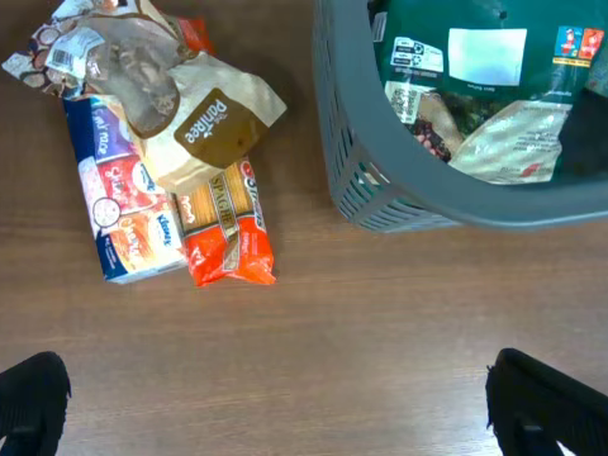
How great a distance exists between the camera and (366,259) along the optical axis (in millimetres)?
438

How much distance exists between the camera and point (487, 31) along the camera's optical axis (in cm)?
34.2

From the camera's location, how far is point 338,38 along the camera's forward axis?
0.166 m

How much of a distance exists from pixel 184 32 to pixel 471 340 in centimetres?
43.4

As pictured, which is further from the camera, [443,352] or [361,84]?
[443,352]

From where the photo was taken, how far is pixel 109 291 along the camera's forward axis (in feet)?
1.327

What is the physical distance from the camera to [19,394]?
7.4 cm

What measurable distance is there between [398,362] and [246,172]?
0.246m

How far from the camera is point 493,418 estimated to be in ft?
0.317

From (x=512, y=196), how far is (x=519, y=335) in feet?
1.060

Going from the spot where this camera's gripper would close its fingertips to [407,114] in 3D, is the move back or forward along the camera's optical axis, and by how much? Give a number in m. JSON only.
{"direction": "forward", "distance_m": 0.256}

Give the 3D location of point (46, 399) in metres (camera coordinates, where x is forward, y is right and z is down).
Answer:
(0.083, -0.053, 0.036)

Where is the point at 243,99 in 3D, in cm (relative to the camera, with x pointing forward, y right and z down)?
(39.5, -5.8, -12.4)

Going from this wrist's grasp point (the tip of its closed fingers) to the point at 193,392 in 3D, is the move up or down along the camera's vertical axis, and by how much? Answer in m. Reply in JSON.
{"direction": "down", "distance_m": 0.125}

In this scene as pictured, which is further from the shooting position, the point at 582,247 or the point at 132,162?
the point at 582,247

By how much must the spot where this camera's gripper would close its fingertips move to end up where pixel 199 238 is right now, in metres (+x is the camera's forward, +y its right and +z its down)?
(0.289, -0.094, -0.024)

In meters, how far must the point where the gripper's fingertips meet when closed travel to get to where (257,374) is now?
0.331

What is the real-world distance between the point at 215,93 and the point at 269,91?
0.176ft

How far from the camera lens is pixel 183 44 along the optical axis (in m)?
0.403

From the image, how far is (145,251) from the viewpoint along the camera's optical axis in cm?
36.6

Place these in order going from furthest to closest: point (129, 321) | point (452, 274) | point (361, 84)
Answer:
point (452, 274)
point (129, 321)
point (361, 84)

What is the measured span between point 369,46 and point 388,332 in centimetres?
32.3

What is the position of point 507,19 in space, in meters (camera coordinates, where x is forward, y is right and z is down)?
(0.340, 0.166, -0.171)

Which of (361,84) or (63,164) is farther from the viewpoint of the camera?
(63,164)

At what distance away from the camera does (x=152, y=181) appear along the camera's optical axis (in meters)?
0.374

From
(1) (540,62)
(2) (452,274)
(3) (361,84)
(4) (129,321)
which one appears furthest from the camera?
(2) (452,274)

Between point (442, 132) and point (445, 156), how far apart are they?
0.072ft
